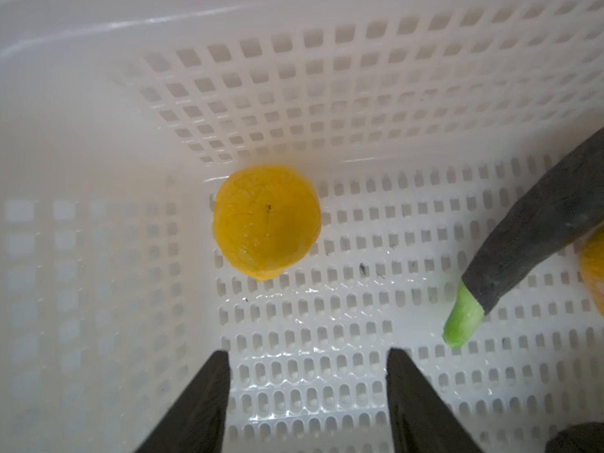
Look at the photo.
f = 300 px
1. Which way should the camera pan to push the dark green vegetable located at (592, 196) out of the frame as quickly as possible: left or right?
Left.
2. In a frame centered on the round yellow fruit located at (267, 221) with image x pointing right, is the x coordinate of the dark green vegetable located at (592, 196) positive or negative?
Positive.
